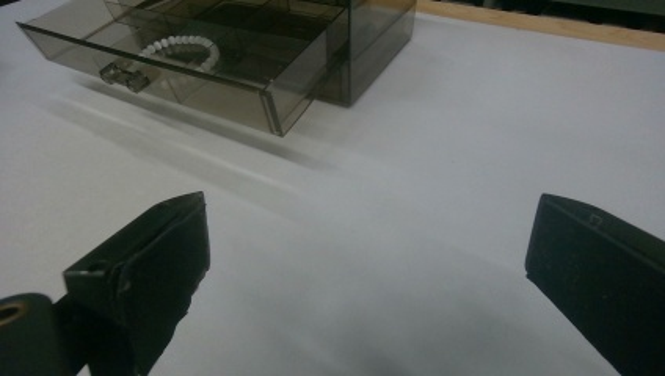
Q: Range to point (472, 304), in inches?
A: 5.9 inches
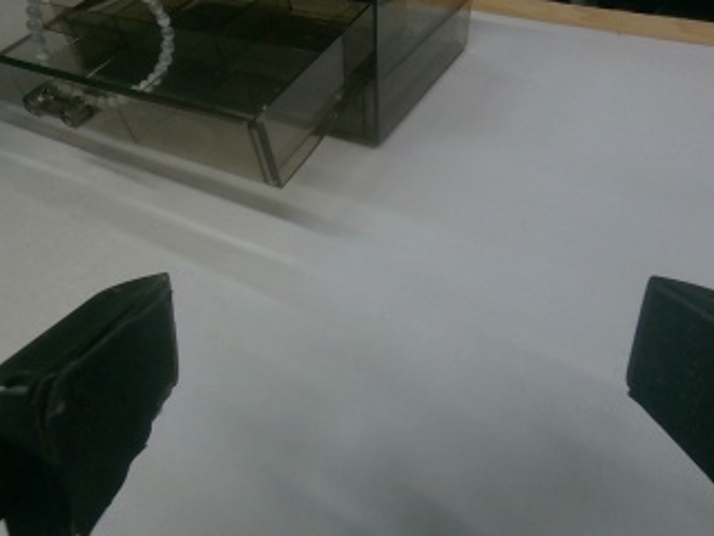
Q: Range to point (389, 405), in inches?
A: 6.2 inches
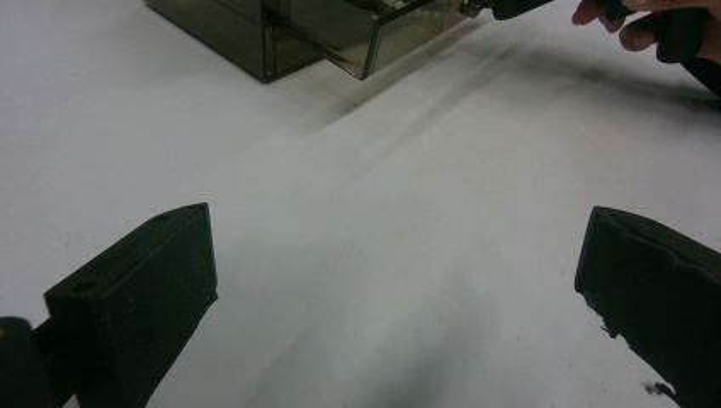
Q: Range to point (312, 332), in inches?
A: 5.2 inches
